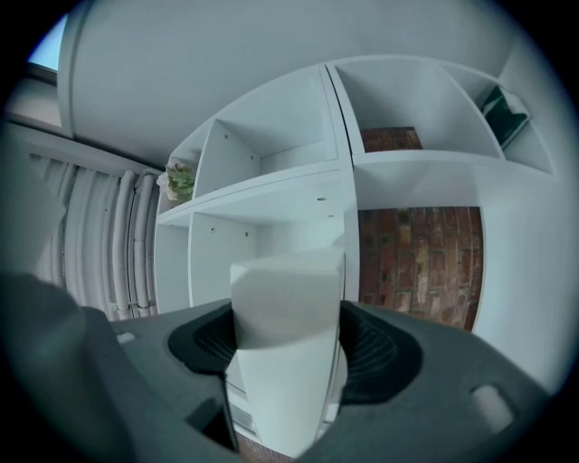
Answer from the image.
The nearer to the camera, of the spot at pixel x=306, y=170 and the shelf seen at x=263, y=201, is the spot at pixel x=306, y=170.
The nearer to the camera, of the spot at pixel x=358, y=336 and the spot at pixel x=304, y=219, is the spot at pixel x=358, y=336.
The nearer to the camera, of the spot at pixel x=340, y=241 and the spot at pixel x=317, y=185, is the spot at pixel x=317, y=185.
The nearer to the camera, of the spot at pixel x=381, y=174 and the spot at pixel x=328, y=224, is the spot at pixel x=381, y=174.
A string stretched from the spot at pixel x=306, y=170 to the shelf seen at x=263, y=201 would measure 9.6 cm.
